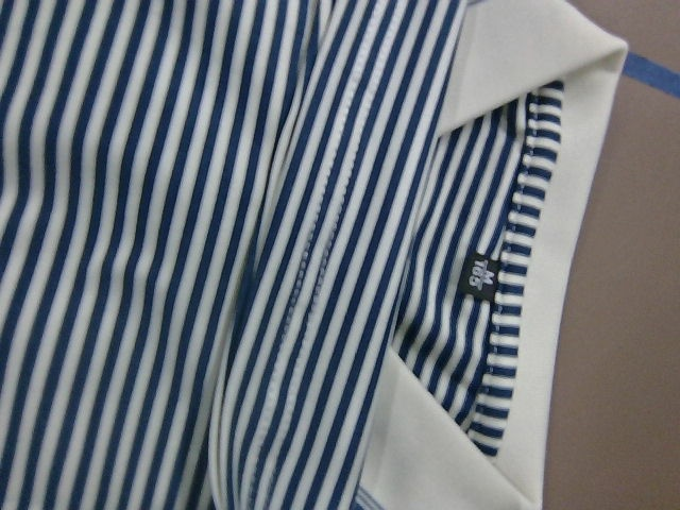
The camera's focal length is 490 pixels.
Point to a striped fabric.

(159, 211)

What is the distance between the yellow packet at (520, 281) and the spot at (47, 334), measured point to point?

I can't see the yellow packet here.

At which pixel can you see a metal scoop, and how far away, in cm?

I don't see the metal scoop anywhere in the frame.

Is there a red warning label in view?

nope

What is the distance between the camera and the small dark neck label?

16.0 cm

